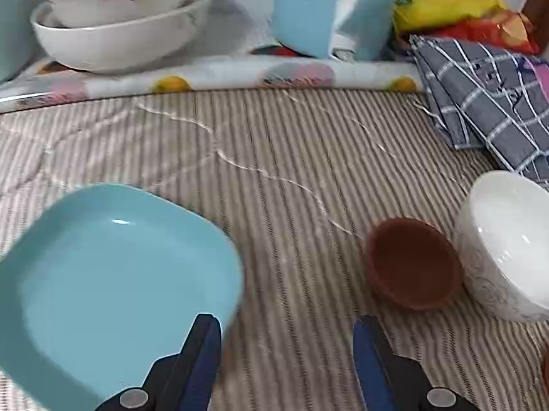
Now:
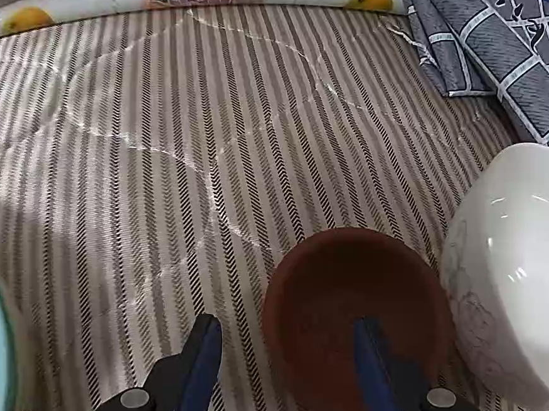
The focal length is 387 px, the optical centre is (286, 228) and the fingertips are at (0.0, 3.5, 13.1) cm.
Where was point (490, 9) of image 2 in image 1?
[479, 88]
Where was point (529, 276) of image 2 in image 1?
[512, 256]
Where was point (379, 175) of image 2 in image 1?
[415, 199]
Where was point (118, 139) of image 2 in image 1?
[259, 172]
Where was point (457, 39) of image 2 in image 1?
[459, 110]
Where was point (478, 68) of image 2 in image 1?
[473, 129]
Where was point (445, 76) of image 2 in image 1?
[452, 136]
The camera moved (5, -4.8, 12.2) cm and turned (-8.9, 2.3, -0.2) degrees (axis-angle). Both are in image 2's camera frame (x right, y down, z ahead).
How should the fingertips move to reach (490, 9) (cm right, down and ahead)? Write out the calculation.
Same point in image 1: (479, 88)
Lens distortion: too large to triangulate
Depth ~ 19.6 cm
Right of the camera ~ 13.2 cm
Down from the camera ~ -14.2 cm
From the fingertips = (right, down, depth) - fingertips = (13.2, -14.2, 19.6) - (0.0, 3.5, 13.1) = (13.2, -17.7, 6.5) cm
Would the fingertips close on that exact spot? no
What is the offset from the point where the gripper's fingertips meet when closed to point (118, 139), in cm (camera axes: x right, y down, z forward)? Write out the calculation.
Same point in image 1: (259, 172)
Lens distortion: too large to triangulate
Depth ~ 17.6 cm
Right of the camera ~ -8.3 cm
Down from the camera ~ -4.4 cm
From the fingertips = (right, down, depth) - fingertips = (-8.3, -4.4, 17.6) - (0.0, 3.5, 13.1) = (-8.3, -7.9, 4.5) cm
Would the fingertips close on that exact spot? no
